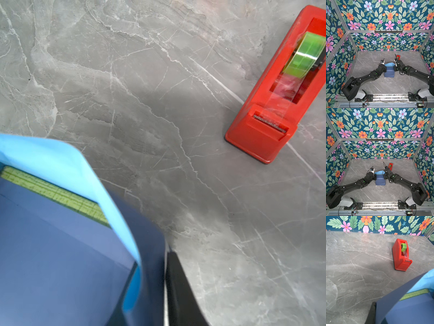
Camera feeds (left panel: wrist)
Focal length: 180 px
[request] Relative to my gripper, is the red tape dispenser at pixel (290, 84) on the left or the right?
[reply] The red tape dispenser at pixel (290, 84) is positioned to the gripper's right.
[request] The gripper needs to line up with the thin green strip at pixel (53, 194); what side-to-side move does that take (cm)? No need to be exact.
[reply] Seen from the wrist camera, the thin green strip at pixel (53, 194) is offset from the fingertips by 7 cm to the left.
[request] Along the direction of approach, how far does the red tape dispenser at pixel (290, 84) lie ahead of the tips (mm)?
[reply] Moving straight along its axis, the tool tip reaches the level of the red tape dispenser at pixel (290, 84) after 139 mm.
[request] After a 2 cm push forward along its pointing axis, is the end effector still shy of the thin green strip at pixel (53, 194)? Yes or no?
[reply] yes
